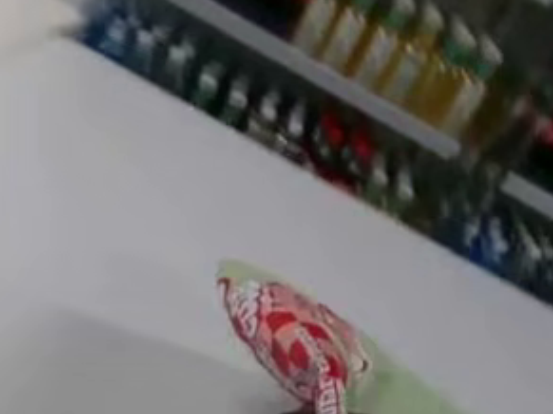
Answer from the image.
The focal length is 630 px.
- Taking point x=164, y=361 as the reference, how far behind it is point x=198, y=244 in depth?
- ~10 cm
- Point x=483, y=124 is it farther from camera than point x=219, y=179?
- yes
- How far into the scene is point x=521, y=52, counting from the camera?
- ~132 cm
